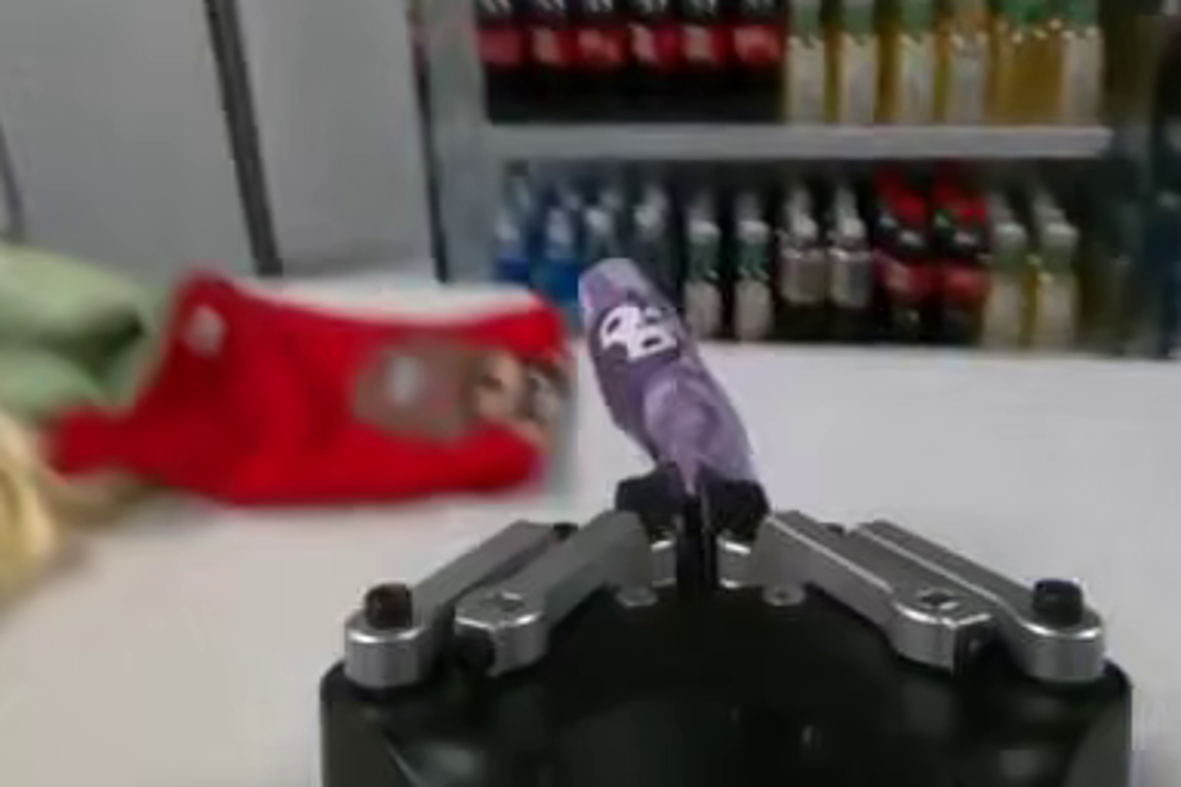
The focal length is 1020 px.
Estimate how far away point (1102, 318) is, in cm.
140.7
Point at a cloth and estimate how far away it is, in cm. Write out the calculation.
Location: (309, 404)
Endpoints: (150, 384), (558, 416)
Apparent size = √((558 − 150)² + (416 − 384)²) = 409 px
Real size ≈ 22.5 cm
Distance = focal length × real size / apparent size = 1020 × 22.5 / 409 = 56.1 cm
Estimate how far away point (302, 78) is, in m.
2.129
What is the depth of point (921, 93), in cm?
137.5
